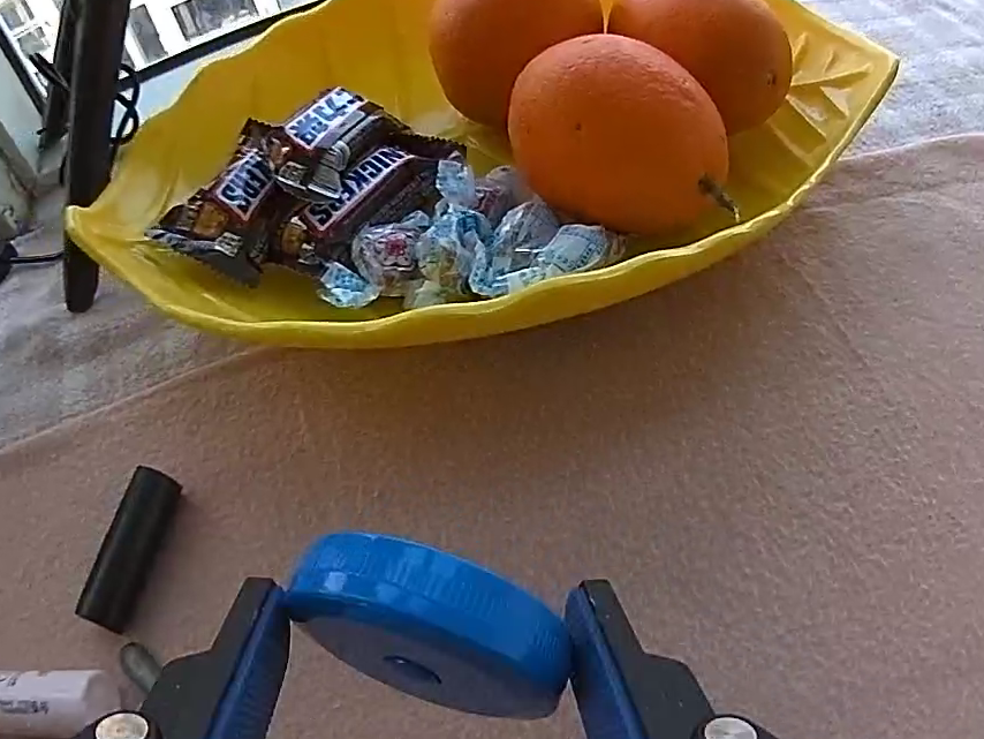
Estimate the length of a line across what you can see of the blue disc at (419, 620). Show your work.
Real size ≈ 4.4 cm
Edges: (294, 571), (567, 678)
Size in pixels = √((567 - 294)² + (678 - 571)²) = 293 px
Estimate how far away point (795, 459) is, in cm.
18.6
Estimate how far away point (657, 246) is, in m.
0.212
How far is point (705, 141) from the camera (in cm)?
19.4
